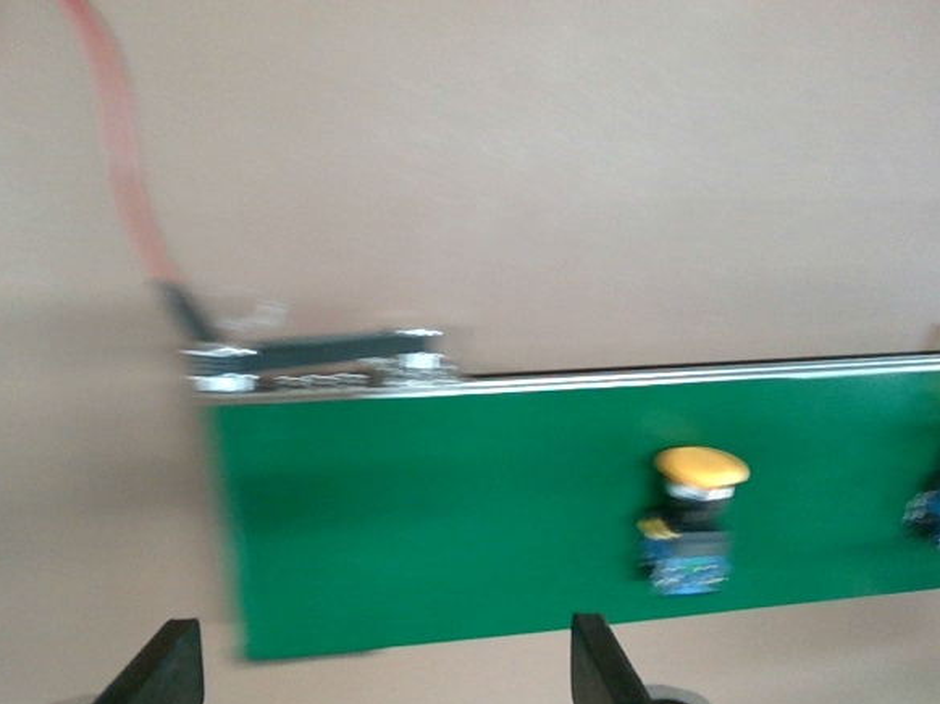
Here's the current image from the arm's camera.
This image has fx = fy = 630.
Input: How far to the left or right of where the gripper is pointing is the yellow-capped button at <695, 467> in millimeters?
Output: 155 mm right, more or less.
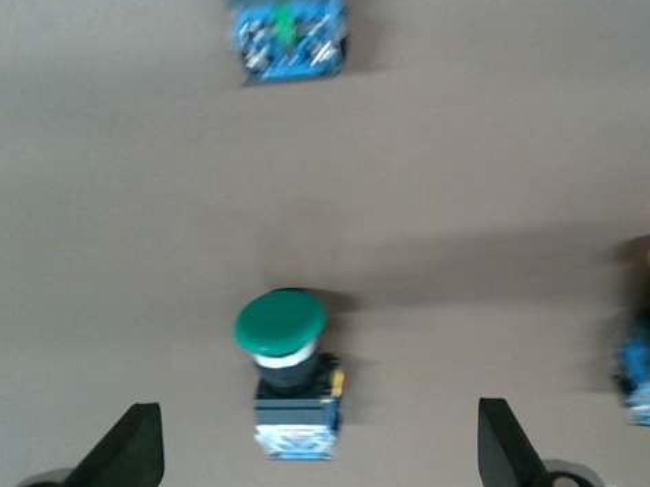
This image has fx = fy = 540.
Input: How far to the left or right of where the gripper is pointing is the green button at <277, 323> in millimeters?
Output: 24 mm left, more or less.
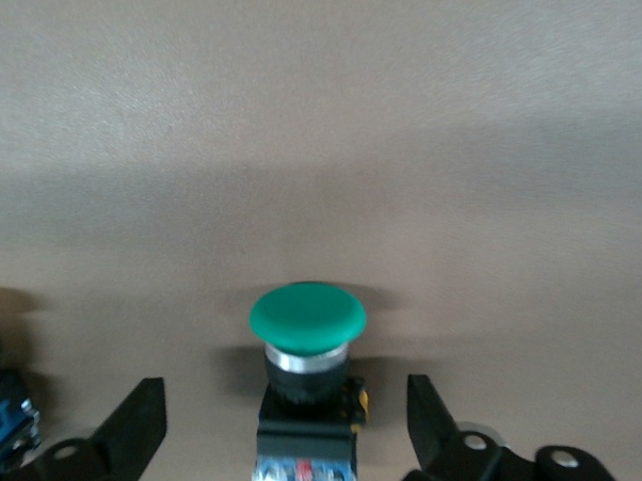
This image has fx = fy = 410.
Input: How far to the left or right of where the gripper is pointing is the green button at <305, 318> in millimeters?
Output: 7 mm right, more or less.
